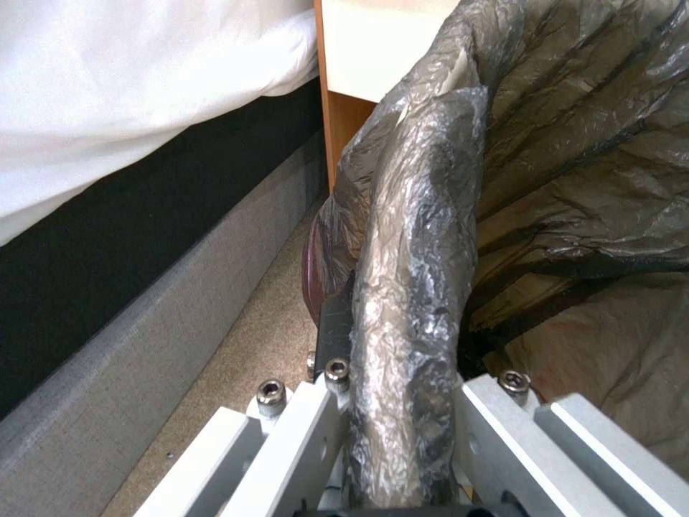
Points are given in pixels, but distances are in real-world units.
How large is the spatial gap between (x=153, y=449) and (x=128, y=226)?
0.220m

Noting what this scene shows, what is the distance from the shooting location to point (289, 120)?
0.530m

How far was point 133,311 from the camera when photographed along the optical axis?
1.260 feet

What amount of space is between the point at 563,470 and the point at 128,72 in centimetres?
35.9

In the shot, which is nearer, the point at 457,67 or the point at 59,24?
the point at 457,67

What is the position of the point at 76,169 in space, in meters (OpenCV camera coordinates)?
(-0.226, -0.060, 0.298)

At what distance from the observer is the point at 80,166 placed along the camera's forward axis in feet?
0.982

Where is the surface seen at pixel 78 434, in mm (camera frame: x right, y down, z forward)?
(-269, 130, 357)

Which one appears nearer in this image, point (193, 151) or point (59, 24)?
point (59, 24)

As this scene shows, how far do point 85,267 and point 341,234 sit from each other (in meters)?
0.300

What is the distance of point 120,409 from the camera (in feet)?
1.290

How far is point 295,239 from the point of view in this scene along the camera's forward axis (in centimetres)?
62.5

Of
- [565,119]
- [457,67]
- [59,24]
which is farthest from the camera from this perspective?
[59,24]

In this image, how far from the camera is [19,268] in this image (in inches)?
11.33

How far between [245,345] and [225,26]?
12.06 inches

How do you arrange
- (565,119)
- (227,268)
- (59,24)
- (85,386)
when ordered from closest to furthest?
(565,119)
(59,24)
(85,386)
(227,268)

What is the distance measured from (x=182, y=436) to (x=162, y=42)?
13.37 inches

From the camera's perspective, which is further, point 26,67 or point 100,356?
point 100,356

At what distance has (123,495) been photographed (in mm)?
406

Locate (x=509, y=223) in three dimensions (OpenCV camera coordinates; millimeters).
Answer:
(98, -17, 207)

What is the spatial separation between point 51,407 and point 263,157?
1.051 ft

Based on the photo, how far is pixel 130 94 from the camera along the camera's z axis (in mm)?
310

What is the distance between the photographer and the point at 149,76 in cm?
31.9
